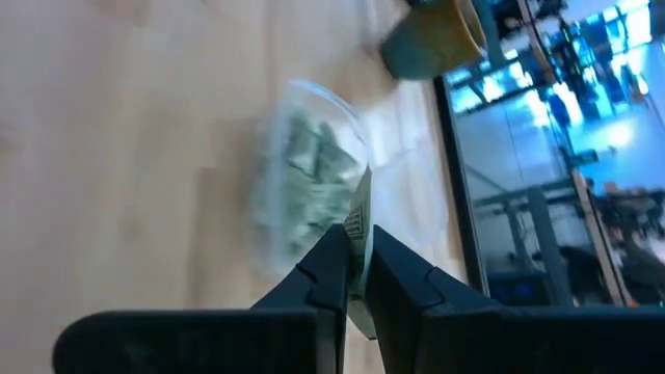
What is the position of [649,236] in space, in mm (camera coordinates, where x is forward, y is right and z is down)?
(2877, 2729, 441)

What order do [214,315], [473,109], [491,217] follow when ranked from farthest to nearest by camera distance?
1. [473,109]
2. [491,217]
3. [214,315]

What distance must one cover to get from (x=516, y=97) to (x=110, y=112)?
4.332 metres

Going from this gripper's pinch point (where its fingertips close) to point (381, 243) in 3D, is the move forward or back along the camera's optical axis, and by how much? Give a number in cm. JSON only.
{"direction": "back", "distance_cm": 1.8}

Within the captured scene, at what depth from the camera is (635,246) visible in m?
2.865

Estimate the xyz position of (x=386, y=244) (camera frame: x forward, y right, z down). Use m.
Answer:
(0.090, 0.015, 0.016)

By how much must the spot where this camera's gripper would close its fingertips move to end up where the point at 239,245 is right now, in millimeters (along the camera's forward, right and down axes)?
(114, -71, 21)

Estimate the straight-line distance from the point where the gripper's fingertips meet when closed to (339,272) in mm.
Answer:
37

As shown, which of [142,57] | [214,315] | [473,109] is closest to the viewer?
[214,315]

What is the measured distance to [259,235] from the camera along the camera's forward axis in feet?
0.773

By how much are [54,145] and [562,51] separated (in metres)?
4.502

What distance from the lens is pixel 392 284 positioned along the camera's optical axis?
0.076 m

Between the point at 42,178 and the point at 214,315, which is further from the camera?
the point at 42,178

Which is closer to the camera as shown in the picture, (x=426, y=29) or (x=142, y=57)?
(x=142, y=57)

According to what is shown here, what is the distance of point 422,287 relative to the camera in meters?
0.068

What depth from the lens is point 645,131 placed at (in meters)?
3.384

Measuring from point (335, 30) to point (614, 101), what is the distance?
4.460 metres

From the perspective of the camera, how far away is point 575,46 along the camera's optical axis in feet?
11.586

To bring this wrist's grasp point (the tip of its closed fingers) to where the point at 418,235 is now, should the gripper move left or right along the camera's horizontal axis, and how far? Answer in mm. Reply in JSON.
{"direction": "right", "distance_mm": 93}

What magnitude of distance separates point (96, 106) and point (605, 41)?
468.7 centimetres

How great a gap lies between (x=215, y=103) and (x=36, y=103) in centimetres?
10.0

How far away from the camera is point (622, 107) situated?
3563 mm

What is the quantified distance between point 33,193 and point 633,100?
15.787 ft

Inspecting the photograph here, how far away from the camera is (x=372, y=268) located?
90 mm

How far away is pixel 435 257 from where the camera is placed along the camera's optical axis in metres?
0.424

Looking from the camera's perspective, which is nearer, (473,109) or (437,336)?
(437,336)

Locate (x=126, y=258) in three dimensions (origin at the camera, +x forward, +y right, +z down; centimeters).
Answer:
(17.2, -10.5, 3.7)
